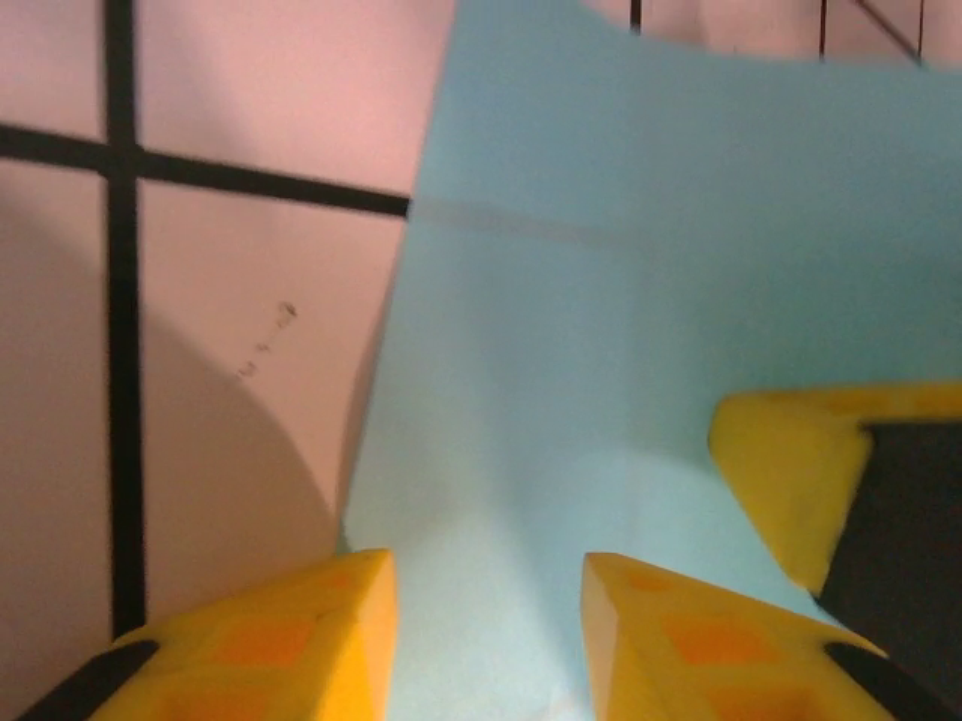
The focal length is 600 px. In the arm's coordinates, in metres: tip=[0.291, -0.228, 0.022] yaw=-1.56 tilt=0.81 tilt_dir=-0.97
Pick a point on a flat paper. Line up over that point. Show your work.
Flat paper: pixel (632, 299)
Where the gripper would land: (434, 556)
Gap right in the picture ≈ 0.056 m
Gap up in the picture ≈ 0.046 m
Picture right, in the arm's axes = (cos(yaw), sin(yaw)) = (cos(-1.56), sin(-1.56)) = (0.011, -1.000)
Picture up, in the arm's axes = (-sin(yaw), cos(yaw)) = (1.000, 0.011)
Move = gap right × picture right + gap up × picture up = 0.056 × (0.011, -1.000) + 0.046 × (1.000, 0.011) = (0.047, -0.055) m
Target = tip + move = (0.291, -0.228) + (0.047, -0.055) = (0.338, -0.283) m
Length of the move = √(0.047² + (-0.055)²) = 0.072 m
Lined up before moving (within 0.02 m)? 0.072 ≥ 0.02, so no
